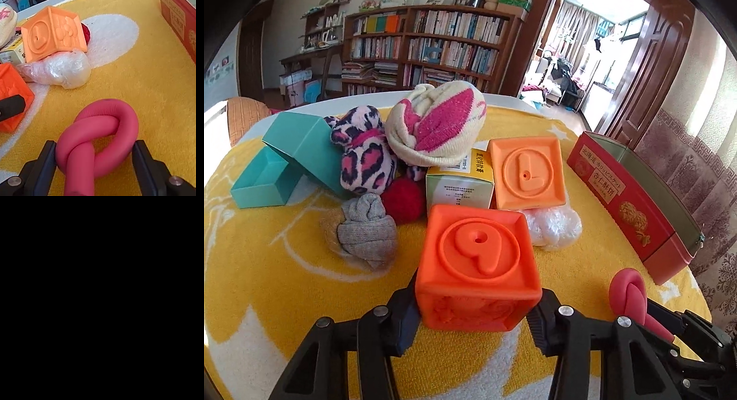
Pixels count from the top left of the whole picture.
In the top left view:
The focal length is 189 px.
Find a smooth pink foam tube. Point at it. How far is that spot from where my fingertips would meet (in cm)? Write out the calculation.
Where the fingertips would meet: at (95, 149), depth ≈ 12.9 cm
Smooth pink foam tube: at (98, 132), depth ≈ 12.1 cm
Ahead = object depth - fingertip depth = 12.1 - 12.9 = -0.8 cm
Right of the fingertips ≈ 0.2 cm
Down from the fingertips ≈ -1.3 cm
Straight-line distance = √(ahead² + right² + down²) = √((-0.8)² + 0.2² + (-1.3)²) = 1.5 cm
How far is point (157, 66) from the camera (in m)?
0.186
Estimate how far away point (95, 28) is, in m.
0.281
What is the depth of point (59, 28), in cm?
19.0
